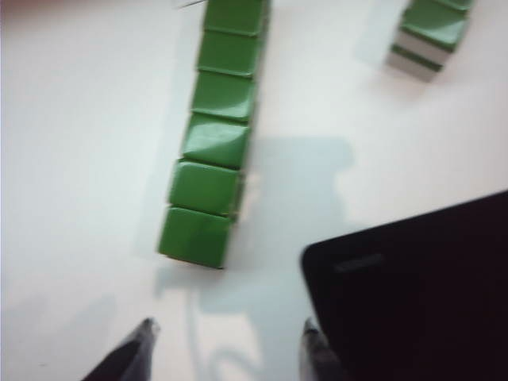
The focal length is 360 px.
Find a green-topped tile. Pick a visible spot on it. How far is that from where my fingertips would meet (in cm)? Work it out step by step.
Where the fingertips would meet: at (225, 335), depth ≈ 9.5 cm
Green-topped tile: at (194, 236), depth ≈ 23.2 cm
Ahead = object depth - fingertip depth = 23.2 - 9.5 = 13.7 cm
Right of the fingertips ≈ -3.3 cm
Down from the fingertips ≈ -0.9 cm
Distance = √(ahead² + right² + down²) = √(13.7² + (-3.3)² + (-0.9)²) = 14.1 cm
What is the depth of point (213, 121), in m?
0.250
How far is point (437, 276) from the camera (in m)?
0.265
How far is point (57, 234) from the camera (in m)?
0.277
